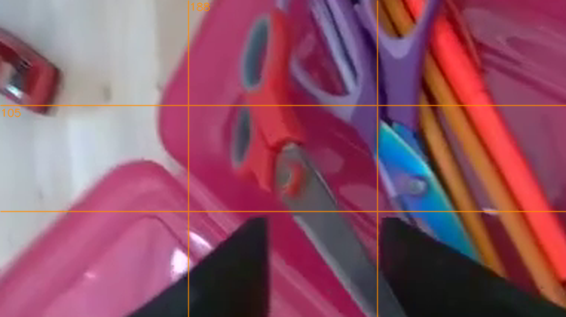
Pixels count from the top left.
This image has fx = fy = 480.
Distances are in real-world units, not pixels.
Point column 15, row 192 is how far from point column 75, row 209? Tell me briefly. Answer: Approximately 163 millimeters.
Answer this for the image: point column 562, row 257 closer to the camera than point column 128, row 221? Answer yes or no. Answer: Yes
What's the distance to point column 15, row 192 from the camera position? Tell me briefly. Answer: The camera is 372 millimeters from point column 15, row 192.
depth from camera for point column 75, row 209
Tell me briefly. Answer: The camera is 244 millimeters from point column 75, row 209.
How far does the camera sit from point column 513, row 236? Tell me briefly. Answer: 174 millimeters, roughly.
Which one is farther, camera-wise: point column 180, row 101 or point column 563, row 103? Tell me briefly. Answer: Point column 180, row 101 is deeper.
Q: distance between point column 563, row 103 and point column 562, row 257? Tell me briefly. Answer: About 58 millimeters apart.
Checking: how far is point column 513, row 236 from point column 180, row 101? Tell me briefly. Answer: About 161 millimeters apart.
